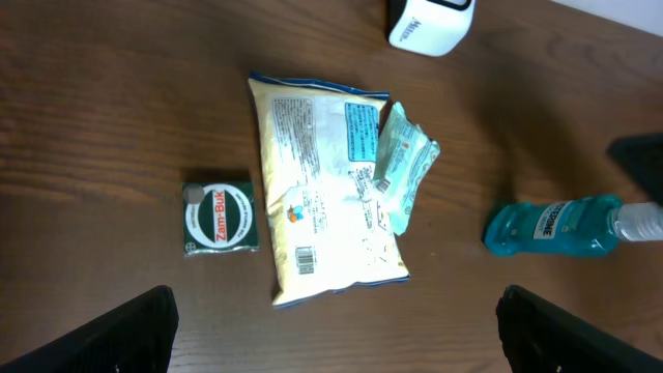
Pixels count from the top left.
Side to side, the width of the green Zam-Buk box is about 0.059 metres.
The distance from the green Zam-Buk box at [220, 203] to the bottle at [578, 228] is 0.331 metres.
